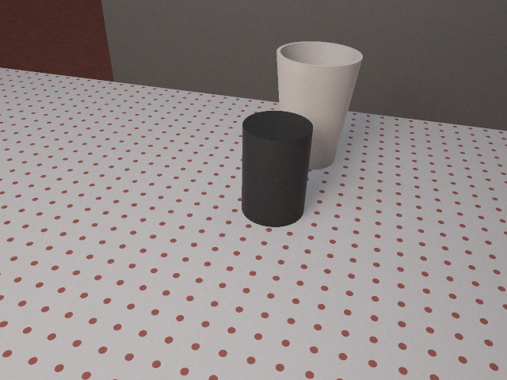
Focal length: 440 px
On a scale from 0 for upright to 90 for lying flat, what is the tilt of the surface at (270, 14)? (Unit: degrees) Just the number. 0
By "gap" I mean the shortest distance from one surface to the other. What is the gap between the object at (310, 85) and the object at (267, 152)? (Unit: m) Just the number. 0.03
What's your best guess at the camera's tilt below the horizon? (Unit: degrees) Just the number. 34
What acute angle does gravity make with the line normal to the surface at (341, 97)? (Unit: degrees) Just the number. 84
